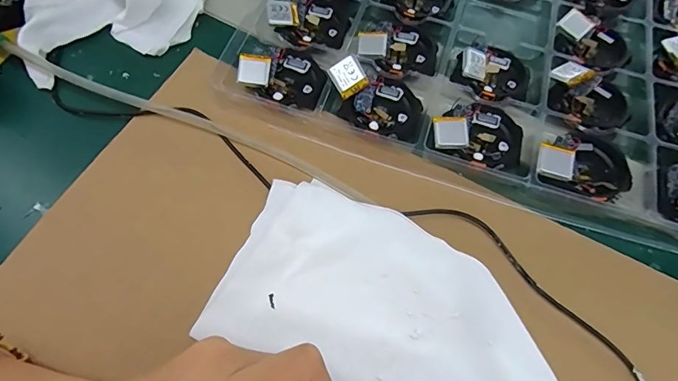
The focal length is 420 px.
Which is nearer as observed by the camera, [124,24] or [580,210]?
[580,210]

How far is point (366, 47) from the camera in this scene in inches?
12.33

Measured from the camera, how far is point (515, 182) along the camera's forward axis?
0.893ft

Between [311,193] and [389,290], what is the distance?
0.074 m

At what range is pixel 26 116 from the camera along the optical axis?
28.9 cm

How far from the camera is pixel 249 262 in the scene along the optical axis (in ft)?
0.797

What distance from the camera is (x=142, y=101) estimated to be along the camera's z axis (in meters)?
0.294

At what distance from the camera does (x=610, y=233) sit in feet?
0.909

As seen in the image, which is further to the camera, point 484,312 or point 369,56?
point 369,56

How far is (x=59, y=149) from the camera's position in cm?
28.0

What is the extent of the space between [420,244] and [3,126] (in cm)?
29.4

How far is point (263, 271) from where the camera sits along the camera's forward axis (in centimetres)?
24.3

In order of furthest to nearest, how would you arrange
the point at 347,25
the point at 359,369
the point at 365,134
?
the point at 347,25 > the point at 365,134 > the point at 359,369

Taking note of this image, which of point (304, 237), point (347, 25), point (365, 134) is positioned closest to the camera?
point (304, 237)

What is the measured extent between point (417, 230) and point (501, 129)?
10.1cm

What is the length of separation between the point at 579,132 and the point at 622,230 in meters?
0.069

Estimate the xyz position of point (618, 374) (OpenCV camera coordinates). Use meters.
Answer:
(0.150, 0.100, 0.236)

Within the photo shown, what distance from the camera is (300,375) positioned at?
0.166 m

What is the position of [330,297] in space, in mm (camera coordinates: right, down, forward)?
(-5, 61, 241)

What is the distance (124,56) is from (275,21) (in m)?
0.118

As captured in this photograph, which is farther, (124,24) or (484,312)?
(124,24)

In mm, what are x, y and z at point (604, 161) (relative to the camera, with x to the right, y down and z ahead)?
(177, -19, 293)

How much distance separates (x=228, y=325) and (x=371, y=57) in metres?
0.206
